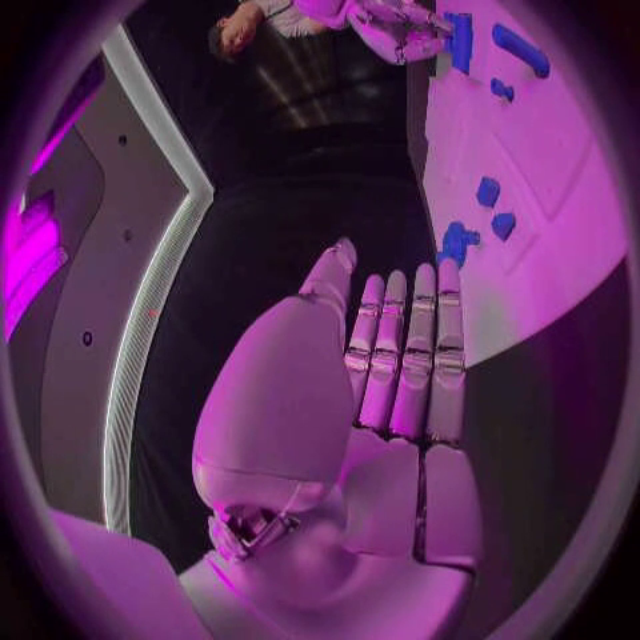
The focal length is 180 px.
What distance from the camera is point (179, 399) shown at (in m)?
0.94

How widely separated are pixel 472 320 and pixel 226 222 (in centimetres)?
162.1

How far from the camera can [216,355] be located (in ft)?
2.96

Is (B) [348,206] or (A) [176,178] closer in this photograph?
(B) [348,206]

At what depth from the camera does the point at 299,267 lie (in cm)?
85.6

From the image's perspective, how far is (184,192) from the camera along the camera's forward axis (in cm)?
136.0

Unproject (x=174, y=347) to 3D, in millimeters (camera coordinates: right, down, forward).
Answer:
(-1133, 174, 1098)

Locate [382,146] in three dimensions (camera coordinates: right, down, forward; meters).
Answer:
(0.342, -0.790, 0.811)

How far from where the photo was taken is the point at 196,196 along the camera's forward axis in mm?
1473

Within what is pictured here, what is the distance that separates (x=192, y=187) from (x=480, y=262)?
89.35 inches

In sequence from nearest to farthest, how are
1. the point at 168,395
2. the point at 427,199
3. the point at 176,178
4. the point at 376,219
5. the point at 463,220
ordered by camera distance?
the point at 463,220
the point at 427,199
the point at 376,219
the point at 168,395
the point at 176,178

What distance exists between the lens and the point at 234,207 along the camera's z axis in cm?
131.7

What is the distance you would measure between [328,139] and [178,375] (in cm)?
162.3

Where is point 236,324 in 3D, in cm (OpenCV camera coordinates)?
(-46.0, 2.4, 90.8)

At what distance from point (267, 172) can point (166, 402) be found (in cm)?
165.5

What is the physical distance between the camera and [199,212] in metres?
1.52

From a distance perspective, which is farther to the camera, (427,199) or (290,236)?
(290,236)

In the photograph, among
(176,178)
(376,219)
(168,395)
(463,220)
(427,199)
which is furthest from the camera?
(176,178)

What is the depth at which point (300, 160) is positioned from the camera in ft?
3.57

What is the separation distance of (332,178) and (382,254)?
1.861 ft

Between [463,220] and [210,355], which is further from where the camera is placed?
[210,355]

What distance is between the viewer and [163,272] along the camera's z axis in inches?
50.58

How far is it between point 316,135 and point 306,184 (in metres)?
0.29
